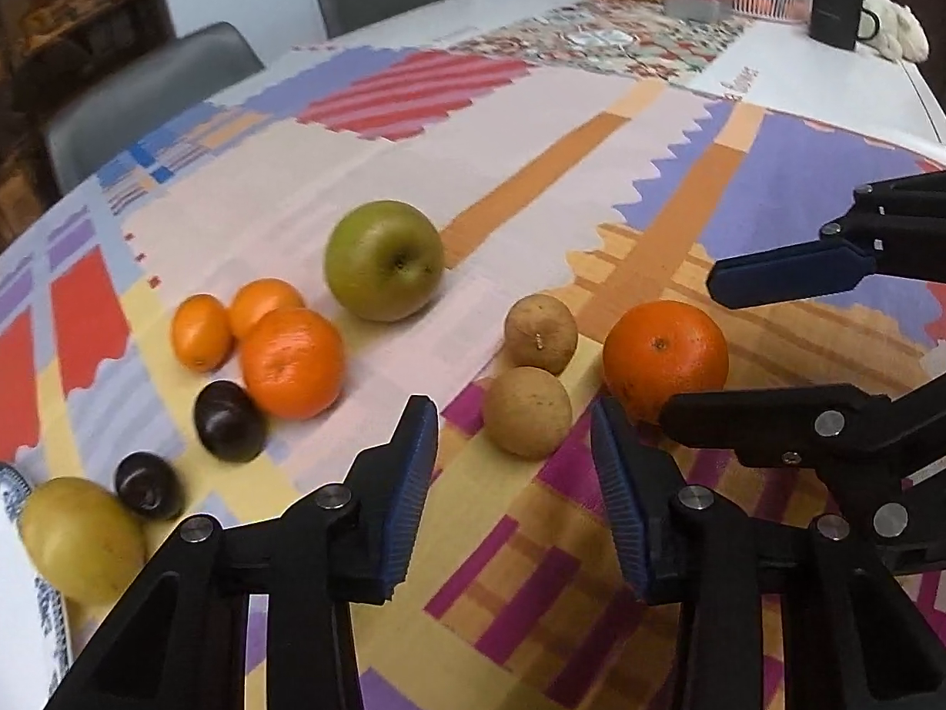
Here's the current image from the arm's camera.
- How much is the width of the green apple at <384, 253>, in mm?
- Around 47 mm across.
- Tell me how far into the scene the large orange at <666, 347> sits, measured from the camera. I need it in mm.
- 135 mm or so.
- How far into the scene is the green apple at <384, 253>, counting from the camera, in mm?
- 169 mm.
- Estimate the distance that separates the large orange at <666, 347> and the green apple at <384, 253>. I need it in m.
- The distance is about 0.103 m.
